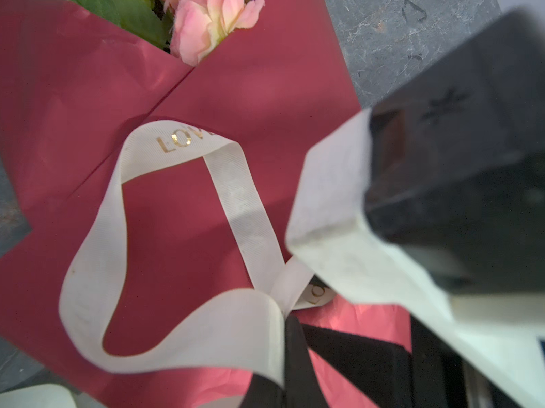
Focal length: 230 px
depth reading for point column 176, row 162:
138mm
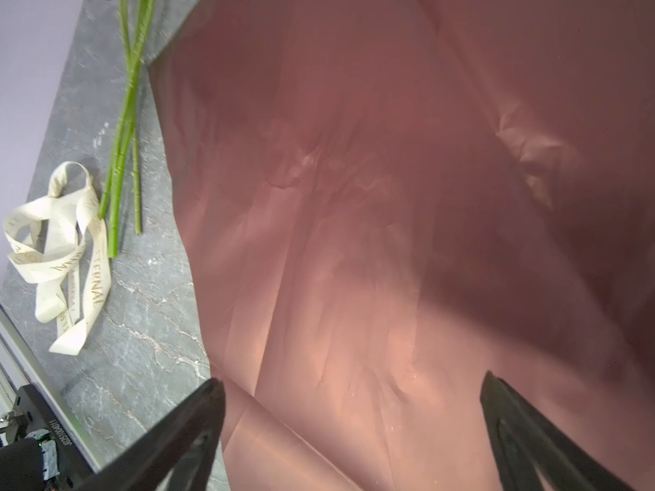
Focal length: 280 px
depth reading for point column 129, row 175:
328mm
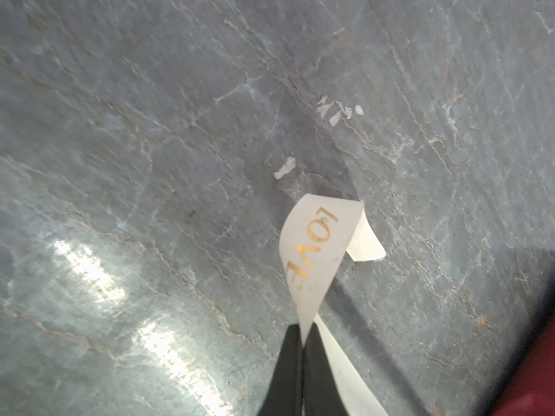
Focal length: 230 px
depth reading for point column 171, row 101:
125mm
